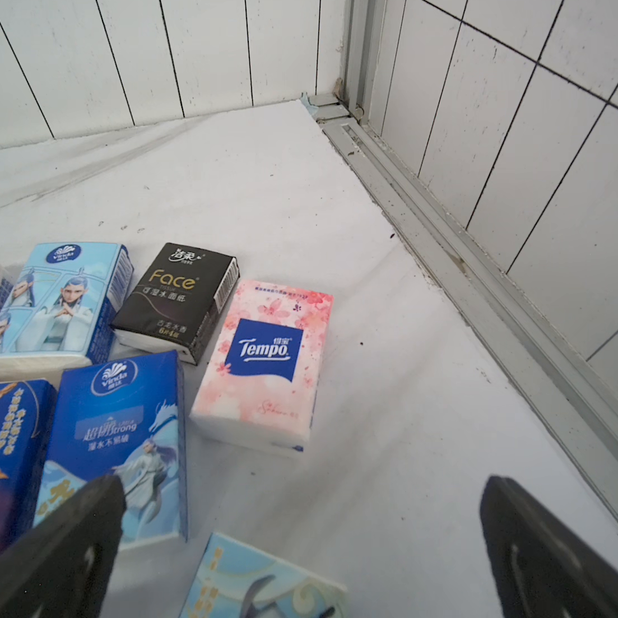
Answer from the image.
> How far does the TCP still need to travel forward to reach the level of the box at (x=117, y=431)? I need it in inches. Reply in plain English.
For the fingertips to be even with the box at (x=117, y=431), the arm must advance 1.9in.
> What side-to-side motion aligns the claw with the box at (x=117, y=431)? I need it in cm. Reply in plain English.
Measured sideways from the fingers, the position of the box at (x=117, y=431) is 7.6cm left.
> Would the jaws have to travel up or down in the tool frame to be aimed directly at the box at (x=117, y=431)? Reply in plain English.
For pointing at the box at (x=117, y=431), the required vertical shift in the gripper frame is down.
